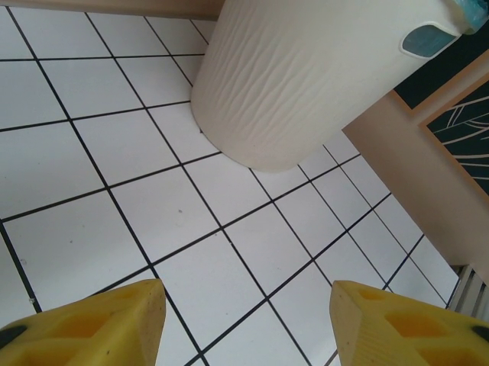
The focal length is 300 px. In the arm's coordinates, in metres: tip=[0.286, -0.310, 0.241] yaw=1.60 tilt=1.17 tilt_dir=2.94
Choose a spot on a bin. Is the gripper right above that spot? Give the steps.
Bin: at (298, 77)
Spot straight below the gripper: below the picture
Gap right in the picture ~ 0.091 m
Gap up in the picture ~ 0.251 m
Picture right, in the arm's axes = (cos(yaw), sin(yaw)) = (cos(1.60), sin(1.60)) = (-0.029, 1.000)
Picture up, in the arm's axes = (-sin(yaw), cos(yaw)) = (-1.000, -0.029)
Move = gap right * picture right + gap up * picture up = 0.091 * (-0.029, 1.000) + 0.251 * (-1.000, -0.029) = (-0.254, 0.084) m
Goal = tip + move = (0.286, -0.310) + (-0.254, 0.084) = (0.032, -0.226) m
Distance to move = sqrt((-0.254)**2 + 0.084**2) = 0.268 m
Lined up (within 0.02 m)? 0.268 >= 0.02, so no
